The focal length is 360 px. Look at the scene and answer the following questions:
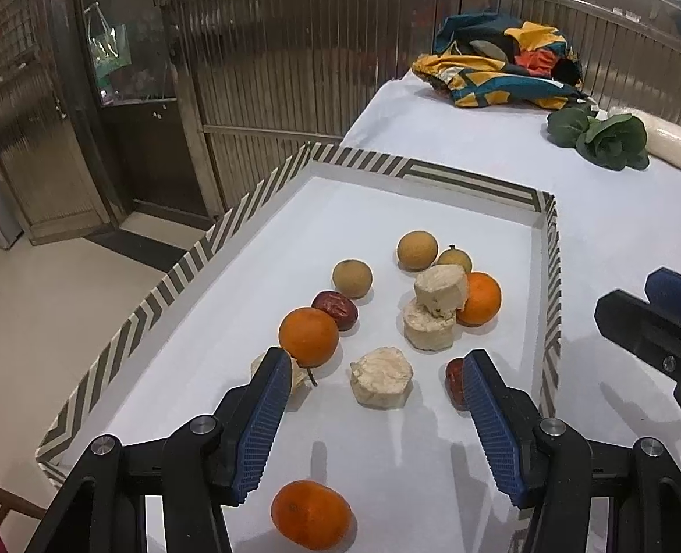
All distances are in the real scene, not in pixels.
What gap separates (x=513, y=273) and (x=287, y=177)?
199mm

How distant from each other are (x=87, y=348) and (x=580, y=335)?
4.887ft

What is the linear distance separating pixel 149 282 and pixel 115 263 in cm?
28.9

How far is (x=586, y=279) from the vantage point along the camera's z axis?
229 mm

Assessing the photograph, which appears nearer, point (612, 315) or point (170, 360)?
point (612, 315)

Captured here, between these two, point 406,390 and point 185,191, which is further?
point 185,191

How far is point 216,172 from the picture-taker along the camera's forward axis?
1139 millimetres

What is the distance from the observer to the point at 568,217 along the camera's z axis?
28.2 centimetres

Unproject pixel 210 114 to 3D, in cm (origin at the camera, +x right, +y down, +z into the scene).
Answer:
(-40.5, -48.9, 96.7)

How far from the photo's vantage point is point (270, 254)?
0.262m

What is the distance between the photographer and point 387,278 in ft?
0.788

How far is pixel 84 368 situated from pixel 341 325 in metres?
1.331

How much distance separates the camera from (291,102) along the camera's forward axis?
33.29 inches

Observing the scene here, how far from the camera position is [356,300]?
228mm

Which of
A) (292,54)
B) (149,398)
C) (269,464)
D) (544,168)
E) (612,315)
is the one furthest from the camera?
(292,54)

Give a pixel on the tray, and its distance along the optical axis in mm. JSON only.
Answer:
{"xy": [550, 299], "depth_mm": 191}

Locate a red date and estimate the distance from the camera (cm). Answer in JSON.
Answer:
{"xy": [337, 309], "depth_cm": 20.3}

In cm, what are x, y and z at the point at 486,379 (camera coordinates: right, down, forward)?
(4.2, 3.1, 9.6)

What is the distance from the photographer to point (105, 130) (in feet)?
4.462
